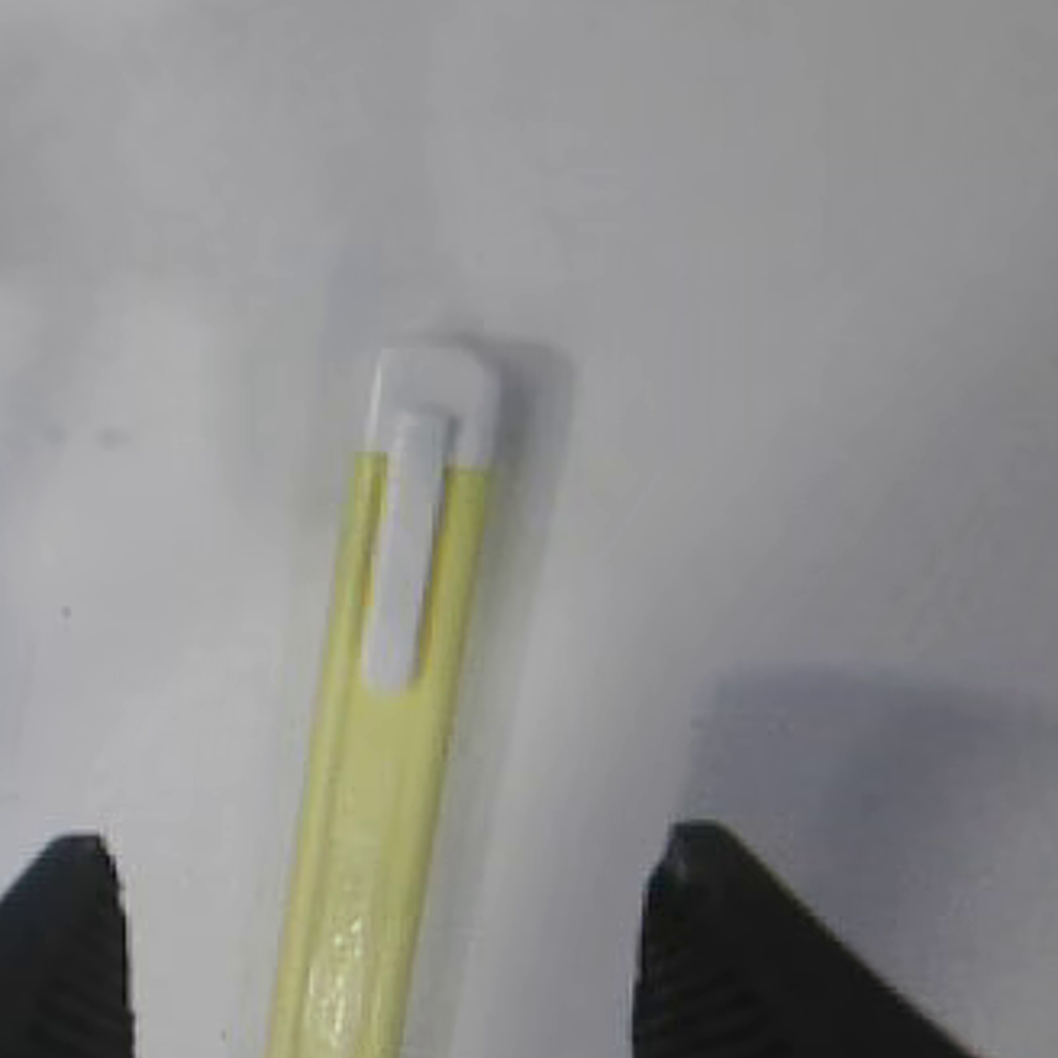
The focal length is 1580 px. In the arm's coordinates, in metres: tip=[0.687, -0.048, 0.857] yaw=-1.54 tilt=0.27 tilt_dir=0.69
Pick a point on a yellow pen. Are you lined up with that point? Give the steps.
Yellow pen: pixel (420, 475)
Spot straight below the gripper: (443, 672)
Gap right in the image ≈ -0.002 m
Gap up in the image ≈ 0.022 m
Image right, in the arm's axes = (cos(yaw), sin(yaw)) = (cos(-1.54), sin(-1.54)) = (0.031, -1.000)
Image up, in the arm's axes = (-sin(yaw), cos(yaw)) = (1.000, 0.031)
Move = gap right × image right + gap up × image up = -0.002 × (0.031, -1.000) + 0.022 × (1.000, 0.031) = (0.022, 0.003) m
New position = tip + move = (0.687, -0.048) + (0.022, 0.003) = (0.709, -0.045) m
Distance to move = √(0.022² + 0.003²) = 0.022 m
Lined up (within 0.02 m)? 0.022 ≥ 0.02, so no
